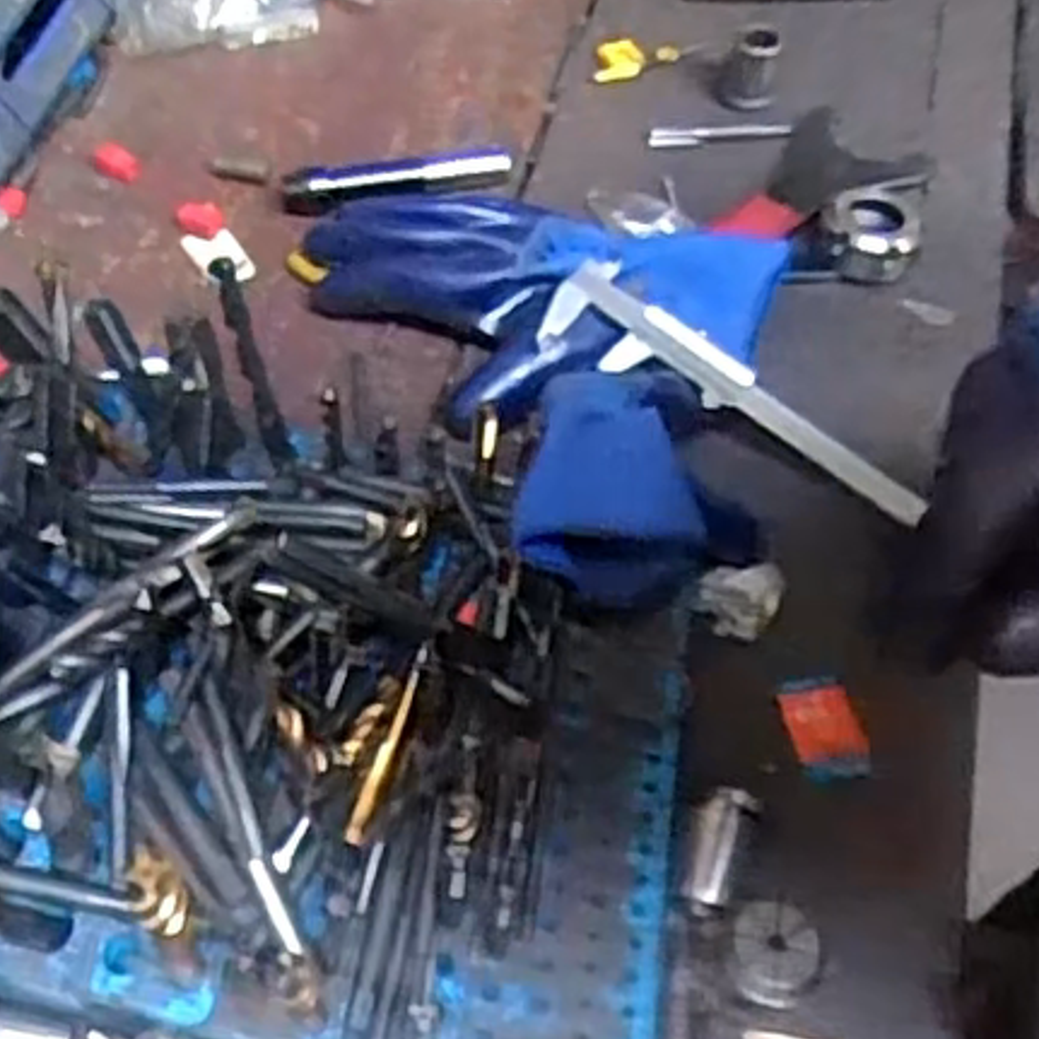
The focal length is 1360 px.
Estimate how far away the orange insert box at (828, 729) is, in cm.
52.7
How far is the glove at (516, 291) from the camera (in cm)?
63.4
